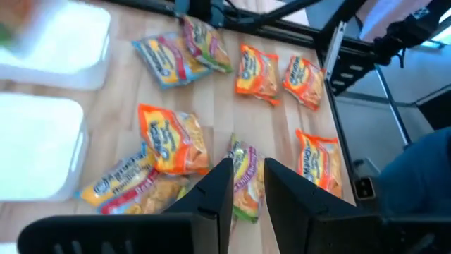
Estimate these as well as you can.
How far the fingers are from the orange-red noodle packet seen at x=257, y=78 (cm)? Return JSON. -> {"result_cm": 43.9}
